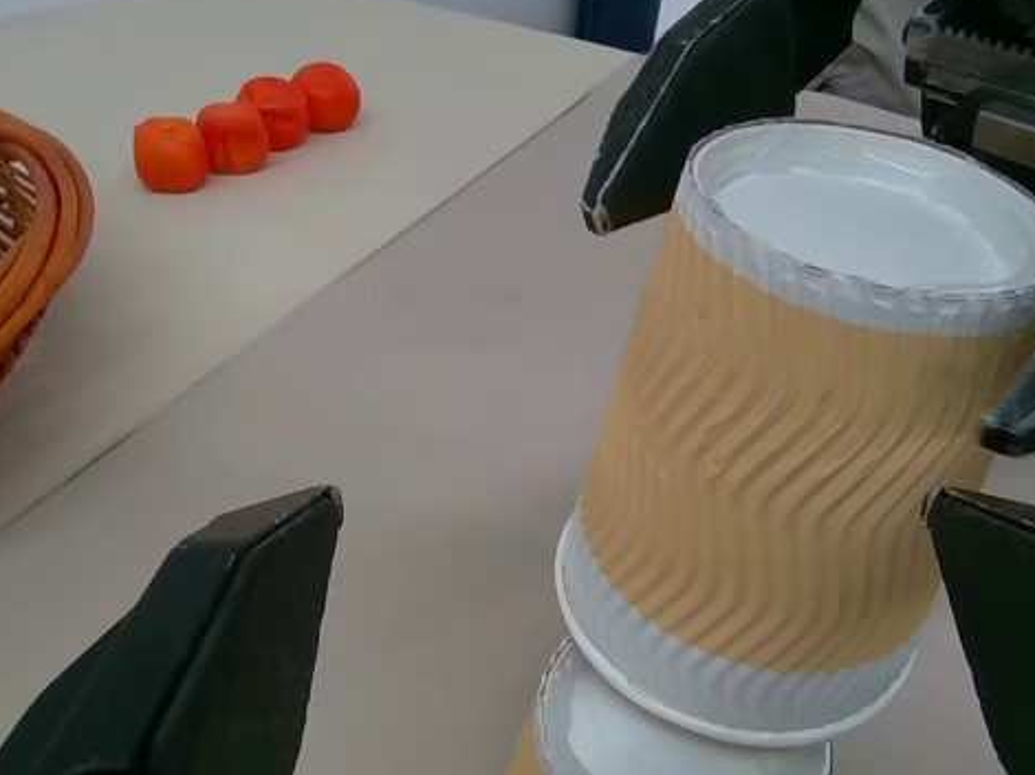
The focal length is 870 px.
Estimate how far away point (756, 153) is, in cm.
12.7
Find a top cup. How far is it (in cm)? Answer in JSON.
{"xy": [853, 285], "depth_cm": 10.4}
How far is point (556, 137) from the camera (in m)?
0.560
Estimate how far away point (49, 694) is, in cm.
6.3
